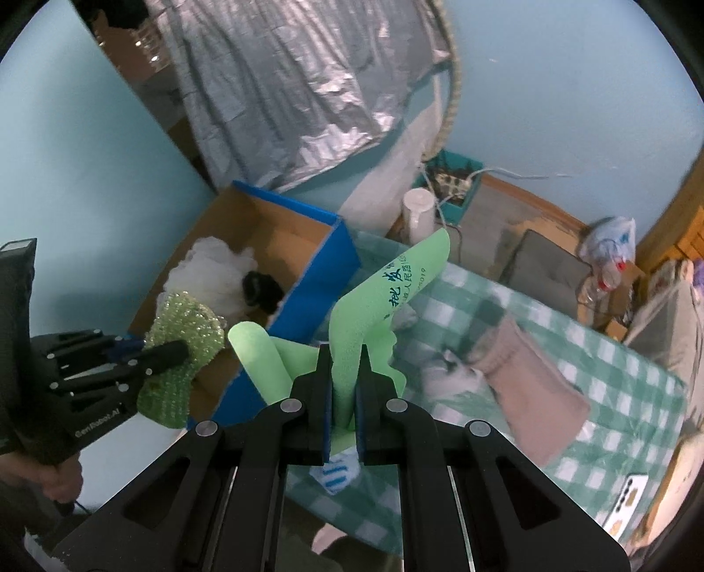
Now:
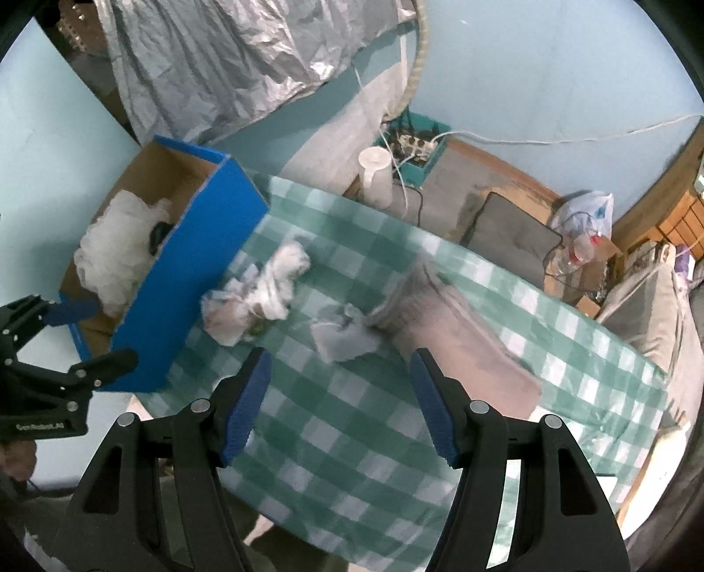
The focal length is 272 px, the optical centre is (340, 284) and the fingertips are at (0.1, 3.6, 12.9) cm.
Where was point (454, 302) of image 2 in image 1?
[530, 345]
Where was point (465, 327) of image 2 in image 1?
[539, 364]
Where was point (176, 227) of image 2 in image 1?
[295, 285]
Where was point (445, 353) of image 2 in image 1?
[525, 386]
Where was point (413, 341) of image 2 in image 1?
[503, 379]
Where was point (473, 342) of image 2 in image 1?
[544, 375]
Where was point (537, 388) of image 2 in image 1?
[587, 406]
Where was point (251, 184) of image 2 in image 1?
[352, 242]
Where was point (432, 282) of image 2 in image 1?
[516, 331]
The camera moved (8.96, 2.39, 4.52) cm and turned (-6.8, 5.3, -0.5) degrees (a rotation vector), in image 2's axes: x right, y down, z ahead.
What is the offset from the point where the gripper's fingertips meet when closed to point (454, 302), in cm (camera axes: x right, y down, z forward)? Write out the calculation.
In image 1: (530, 345)
Lens distortion: too large to triangulate
Estimated depth ≈ 22.7 cm
Right of the camera ≈ 10.1 cm
Down from the camera ≈ 1.6 cm
Offset = (right, down, depth) - fingertips = (10.1, 1.6, 22.7) - (0.1, 3.6, 12.9) = (10.0, -2.0, 9.8) cm
Between the fingers? no
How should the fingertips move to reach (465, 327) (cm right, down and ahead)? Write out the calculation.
In image 1: (539, 364)
Lens distortion: too large to triangulate
Estimated depth ≈ 21.7 cm
Right of the camera ≈ 10.9 cm
Down from the camera ≈ 3.7 cm
Offset = (right, down, depth) - fingertips = (10.9, 3.7, 21.7) - (0.1, 3.6, 12.9) = (10.8, 0.1, 8.8) cm
Between the fingers? no
